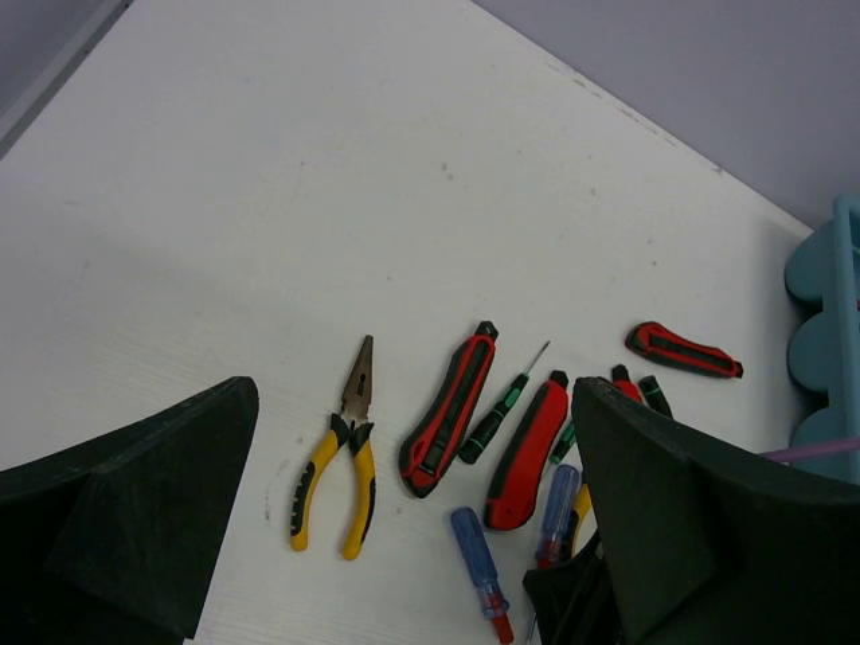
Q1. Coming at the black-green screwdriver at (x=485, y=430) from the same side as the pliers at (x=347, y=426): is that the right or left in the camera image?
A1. Left

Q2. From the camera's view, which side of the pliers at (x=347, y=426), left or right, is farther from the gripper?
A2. Left

